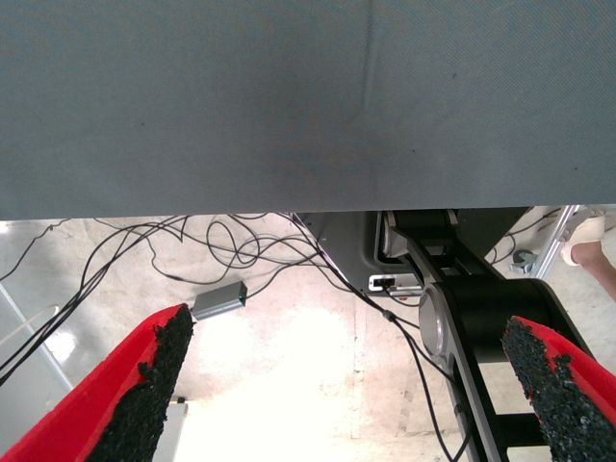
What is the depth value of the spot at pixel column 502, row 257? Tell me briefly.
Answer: It's about 1330 millimetres away.
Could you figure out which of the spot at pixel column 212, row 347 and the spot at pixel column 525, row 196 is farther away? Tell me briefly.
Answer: The spot at pixel column 212, row 347 is further.
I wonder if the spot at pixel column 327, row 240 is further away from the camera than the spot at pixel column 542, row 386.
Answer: yes
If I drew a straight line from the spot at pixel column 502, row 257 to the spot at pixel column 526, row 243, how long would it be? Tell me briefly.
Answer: Close to 90 millimetres.
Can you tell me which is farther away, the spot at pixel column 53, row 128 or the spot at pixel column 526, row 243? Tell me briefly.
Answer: That would be the spot at pixel column 526, row 243.
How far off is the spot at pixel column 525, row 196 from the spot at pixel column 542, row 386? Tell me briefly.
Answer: Estimated: 193 millimetres.
